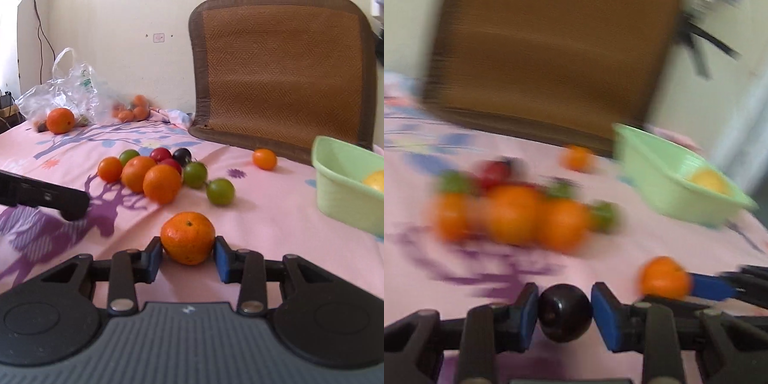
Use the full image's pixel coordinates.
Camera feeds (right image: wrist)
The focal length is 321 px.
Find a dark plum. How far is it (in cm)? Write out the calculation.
Location: (565, 322)
Opposite edges: (564, 283), (564, 343)
Apparent size = 343 - 283 = 60 px
Actual size ≈ 2.6 cm
Depth = focal length × actual size / apparent size = 321 × 2.6 / 60 = 13.9 cm
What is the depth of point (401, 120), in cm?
31.9
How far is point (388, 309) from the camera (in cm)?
14.1
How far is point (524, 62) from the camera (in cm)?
42.8
